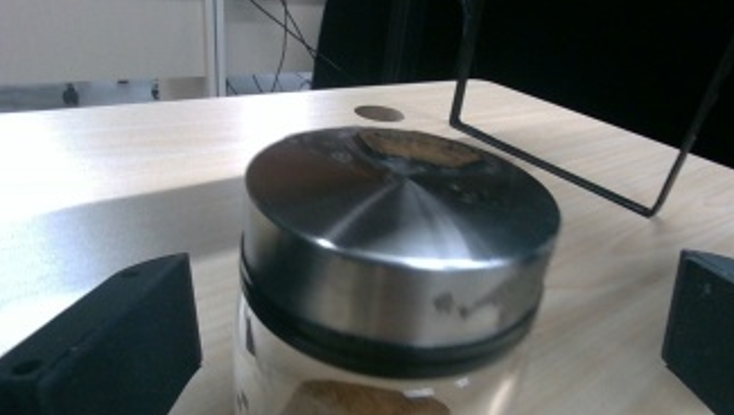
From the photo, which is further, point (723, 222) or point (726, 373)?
point (723, 222)

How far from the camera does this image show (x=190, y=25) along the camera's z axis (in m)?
1.581

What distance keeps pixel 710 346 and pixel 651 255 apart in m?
0.250

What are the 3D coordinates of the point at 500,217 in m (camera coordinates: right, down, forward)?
(0.021, 0.002, 0.077)

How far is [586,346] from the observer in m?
0.216

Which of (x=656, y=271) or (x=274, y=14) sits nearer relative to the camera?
(x=656, y=271)

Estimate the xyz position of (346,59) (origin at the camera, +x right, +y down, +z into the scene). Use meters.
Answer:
(-0.064, -0.485, 1.645)

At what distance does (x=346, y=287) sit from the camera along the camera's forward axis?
0.066m

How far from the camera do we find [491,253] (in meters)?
0.067

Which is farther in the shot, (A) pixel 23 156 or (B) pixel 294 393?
(A) pixel 23 156

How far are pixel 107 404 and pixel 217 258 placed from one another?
0.596ft

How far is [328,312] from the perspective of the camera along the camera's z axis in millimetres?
68

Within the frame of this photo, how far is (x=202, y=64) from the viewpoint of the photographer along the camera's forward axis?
1652mm

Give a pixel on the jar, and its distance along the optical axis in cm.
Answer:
[398, 332], 6.7 cm

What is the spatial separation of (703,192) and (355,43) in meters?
1.326

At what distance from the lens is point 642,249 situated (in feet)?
1.001

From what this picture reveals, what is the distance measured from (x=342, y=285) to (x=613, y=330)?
210 millimetres

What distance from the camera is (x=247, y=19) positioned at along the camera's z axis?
1.668 m
